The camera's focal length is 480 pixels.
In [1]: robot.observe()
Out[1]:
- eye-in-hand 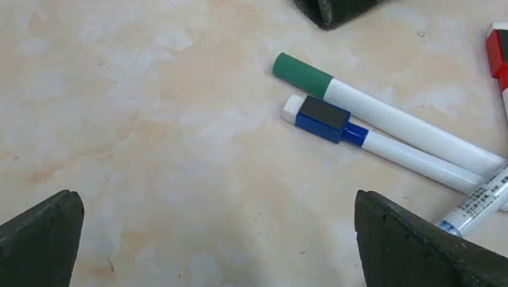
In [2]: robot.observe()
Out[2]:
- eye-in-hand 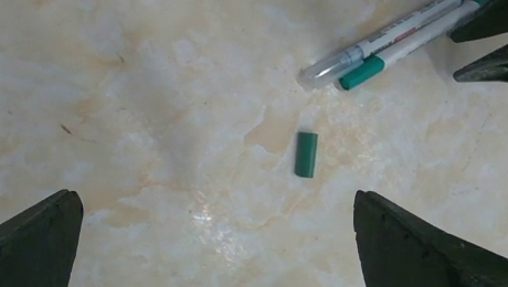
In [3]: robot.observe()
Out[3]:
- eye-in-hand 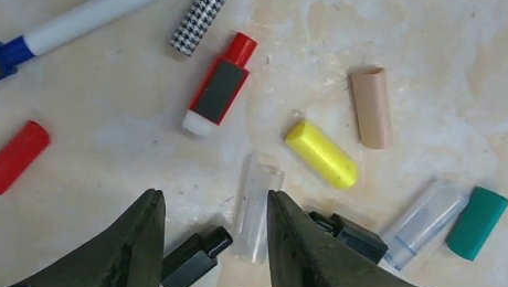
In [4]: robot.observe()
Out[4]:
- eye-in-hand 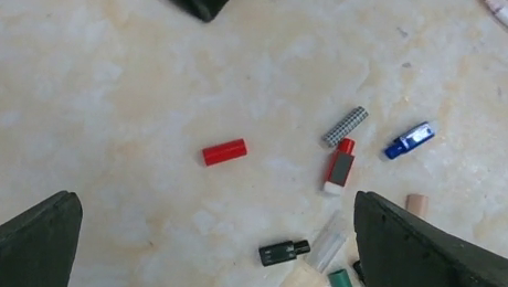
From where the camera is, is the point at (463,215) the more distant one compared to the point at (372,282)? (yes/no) yes
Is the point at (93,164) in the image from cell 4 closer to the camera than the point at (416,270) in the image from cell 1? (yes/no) no
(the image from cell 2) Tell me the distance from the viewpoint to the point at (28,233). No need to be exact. 4 inches
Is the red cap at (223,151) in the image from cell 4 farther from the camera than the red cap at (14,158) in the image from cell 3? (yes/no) yes
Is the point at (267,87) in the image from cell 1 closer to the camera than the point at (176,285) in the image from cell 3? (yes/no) no
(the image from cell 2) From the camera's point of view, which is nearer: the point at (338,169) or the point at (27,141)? the point at (27,141)
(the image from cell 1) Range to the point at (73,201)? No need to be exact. 6 inches
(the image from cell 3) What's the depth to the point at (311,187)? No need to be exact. 8 inches
